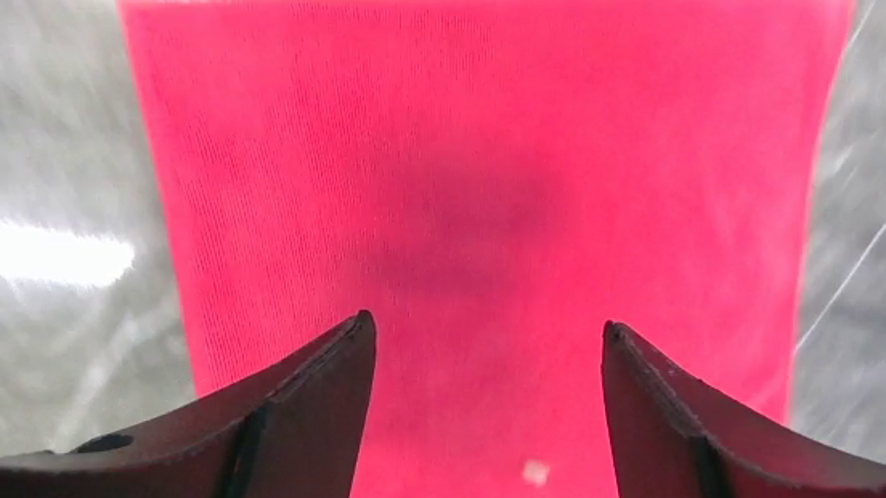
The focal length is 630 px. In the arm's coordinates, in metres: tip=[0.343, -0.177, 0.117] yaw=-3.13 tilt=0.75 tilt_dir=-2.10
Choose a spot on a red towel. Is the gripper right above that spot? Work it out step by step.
Red towel: pixel (504, 169)
Where the gripper would land: (384, 243)
Offset right in the picture ≈ 0.048 m
Offset up in the picture ≈ 0.026 m
Picture right, in the arm's axes = (cos(yaw), sin(yaw)) = (cos(-3.13), sin(-3.13)) = (-1.000, -0.012)
Picture up, in the arm's axes = (-sin(yaw), cos(yaw)) = (0.012, -1.000)
Move = offset right × picture right + offset up × picture up = 0.048 × (-1.000, -0.012) + 0.026 × (0.012, -1.000) = (-0.048, -0.027) m
Goal = tip + move = (0.343, -0.177) + (-0.048, -0.027) = (0.295, -0.204) m
Length of the move = √((-0.048)² + (-0.027)²) = 0.055 m
Lined up (within 0.02 m)? 0.055 ≥ 0.02, so no
